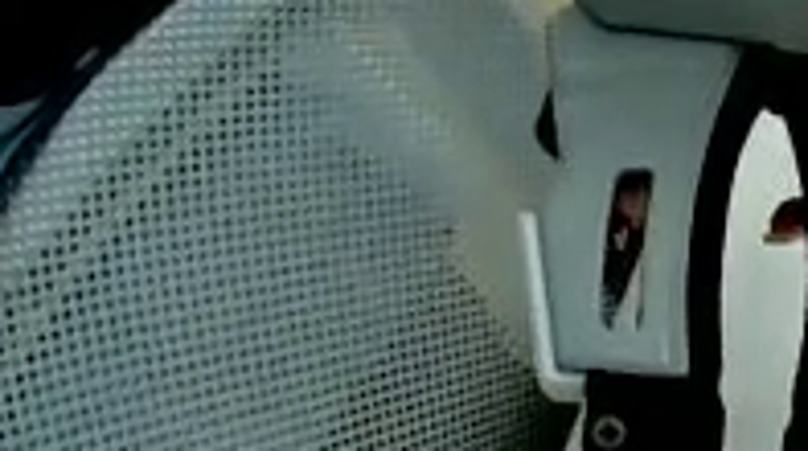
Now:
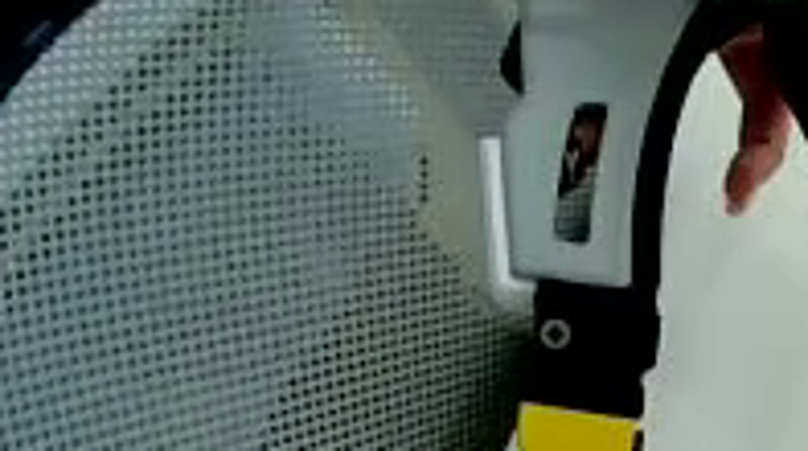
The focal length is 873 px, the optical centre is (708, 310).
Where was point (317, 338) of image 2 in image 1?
[372, 368]
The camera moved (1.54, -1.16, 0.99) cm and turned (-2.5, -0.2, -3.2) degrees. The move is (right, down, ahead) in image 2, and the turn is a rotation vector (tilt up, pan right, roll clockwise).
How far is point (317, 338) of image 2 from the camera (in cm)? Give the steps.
Match in image 1: (372, 368)
Lens distortion: too large to triangulate
Depth by eye: about 25.7 cm
